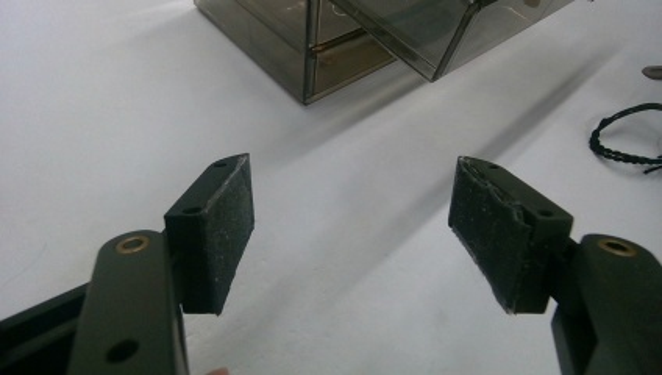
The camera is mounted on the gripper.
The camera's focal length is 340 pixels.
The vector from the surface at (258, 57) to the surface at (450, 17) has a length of 0.140 m.
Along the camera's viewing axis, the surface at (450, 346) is 0.140 m out.
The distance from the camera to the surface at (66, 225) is 0.151 m.
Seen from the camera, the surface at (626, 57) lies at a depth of 0.284 m.
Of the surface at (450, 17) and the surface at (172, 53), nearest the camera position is the surface at (450, 17).
